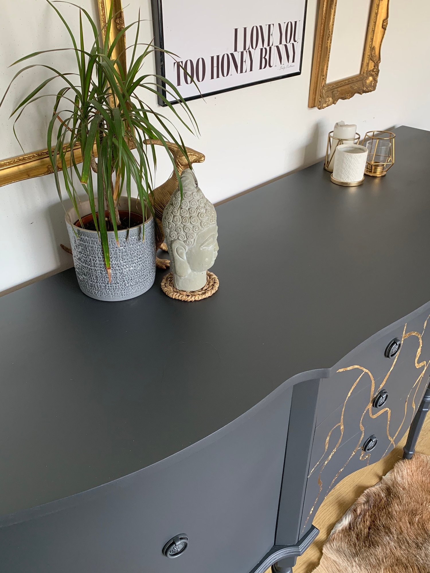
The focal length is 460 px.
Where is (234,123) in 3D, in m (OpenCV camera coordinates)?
(0.05, -0.43, 1.23)

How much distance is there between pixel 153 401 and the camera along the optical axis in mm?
699

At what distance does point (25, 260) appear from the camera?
3.23ft

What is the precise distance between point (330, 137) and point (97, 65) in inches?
35.2

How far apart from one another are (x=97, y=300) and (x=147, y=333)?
0.15m

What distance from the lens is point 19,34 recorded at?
784 mm

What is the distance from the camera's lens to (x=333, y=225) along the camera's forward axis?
1.18 meters

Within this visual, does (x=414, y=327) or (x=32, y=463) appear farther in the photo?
(x=414, y=327)

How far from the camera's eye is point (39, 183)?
93 cm

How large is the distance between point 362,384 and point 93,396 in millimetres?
572

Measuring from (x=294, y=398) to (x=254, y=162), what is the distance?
2.47ft

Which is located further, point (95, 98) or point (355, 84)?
point (355, 84)

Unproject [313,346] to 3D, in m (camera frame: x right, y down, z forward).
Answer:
(0.17, 0.10, 0.80)

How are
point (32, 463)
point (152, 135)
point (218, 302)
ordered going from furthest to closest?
1. point (218, 302)
2. point (152, 135)
3. point (32, 463)

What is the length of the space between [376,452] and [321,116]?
103cm

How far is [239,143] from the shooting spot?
4.18 feet

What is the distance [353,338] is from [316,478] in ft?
1.35

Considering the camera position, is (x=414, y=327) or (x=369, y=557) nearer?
(x=414, y=327)

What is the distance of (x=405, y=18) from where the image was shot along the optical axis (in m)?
1.59

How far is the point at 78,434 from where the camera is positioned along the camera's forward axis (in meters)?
0.65

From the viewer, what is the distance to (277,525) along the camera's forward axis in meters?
1.08

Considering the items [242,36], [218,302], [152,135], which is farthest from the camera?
[242,36]

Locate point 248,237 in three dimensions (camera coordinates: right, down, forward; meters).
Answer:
(0.08, -0.12, 1.12)
